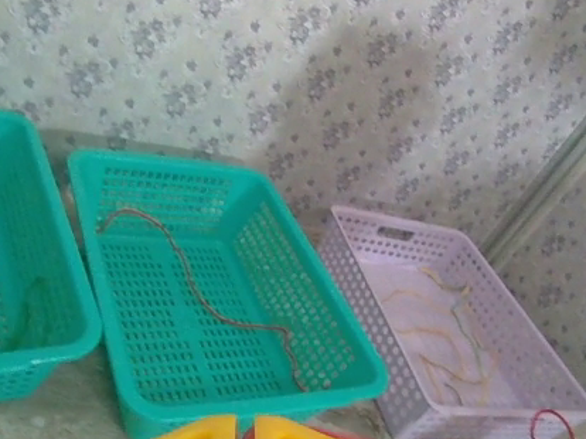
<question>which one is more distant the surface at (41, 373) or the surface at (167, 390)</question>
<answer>It's the surface at (167, 390).</answer>
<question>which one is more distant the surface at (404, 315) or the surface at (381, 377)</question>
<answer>It's the surface at (404, 315).</answer>
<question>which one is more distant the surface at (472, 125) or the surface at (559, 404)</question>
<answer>It's the surface at (472, 125).</answer>
